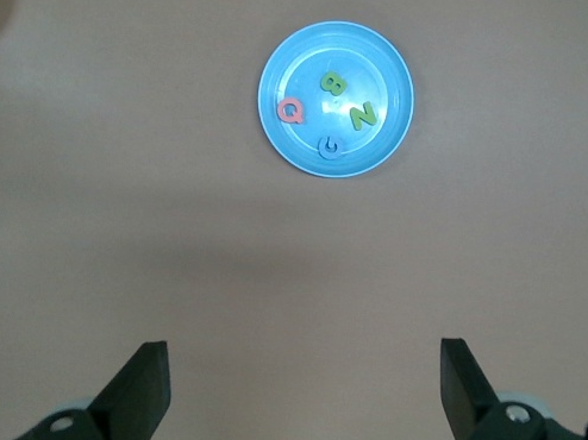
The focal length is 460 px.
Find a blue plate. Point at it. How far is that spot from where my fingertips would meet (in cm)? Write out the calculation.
Where the fingertips would meet: pixel (304, 347), depth: about 16.4 cm
Blue plate: pixel (336, 89), depth: about 60.2 cm
Forward = object depth - fingertip depth = 60.2 - 16.4 = 43.8 cm
Right of the fingertips: about 1.3 cm
Down from the fingertips: about -17.8 cm
Straight-line distance = sqrt(forward^2 + right^2 + down^2) = sqrt(43.8^2 + 1.3^2 + (-17.8)^2) = 47.3 cm
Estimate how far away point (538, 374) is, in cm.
63.3
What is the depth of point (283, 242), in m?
0.619
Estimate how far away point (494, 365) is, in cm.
63.2
